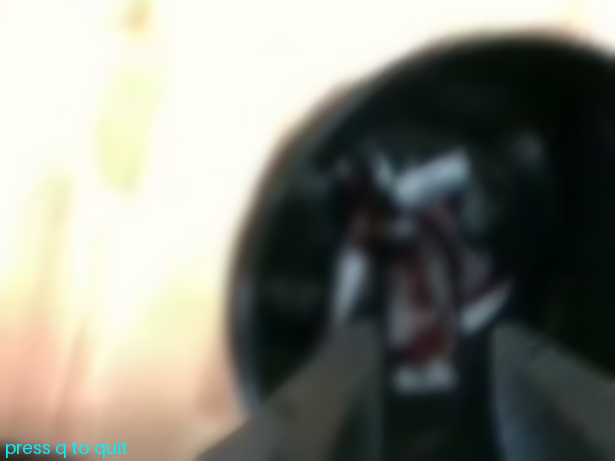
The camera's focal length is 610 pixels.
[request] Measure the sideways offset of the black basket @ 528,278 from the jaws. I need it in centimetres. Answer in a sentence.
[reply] The off-center distance of the black basket @ 528,278 from the gripper centerline is 5 centimeters right.
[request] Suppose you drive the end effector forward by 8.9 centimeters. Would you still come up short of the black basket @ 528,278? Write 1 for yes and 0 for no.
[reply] 1
